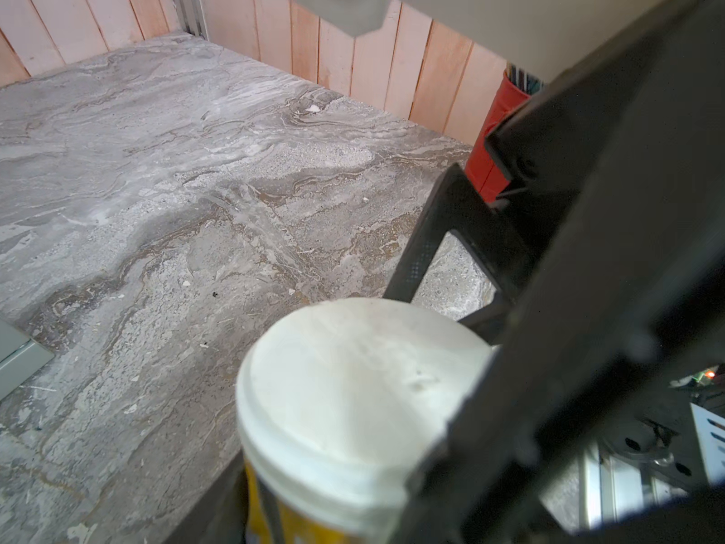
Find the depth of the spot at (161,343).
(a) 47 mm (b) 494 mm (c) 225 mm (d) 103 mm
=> c
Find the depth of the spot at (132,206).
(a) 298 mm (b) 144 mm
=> a
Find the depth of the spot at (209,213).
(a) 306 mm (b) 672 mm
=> a
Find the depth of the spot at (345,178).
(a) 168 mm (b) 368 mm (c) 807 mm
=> b
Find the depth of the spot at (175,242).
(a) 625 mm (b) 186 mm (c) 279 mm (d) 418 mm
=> c
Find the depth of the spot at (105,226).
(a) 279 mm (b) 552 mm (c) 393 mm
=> a
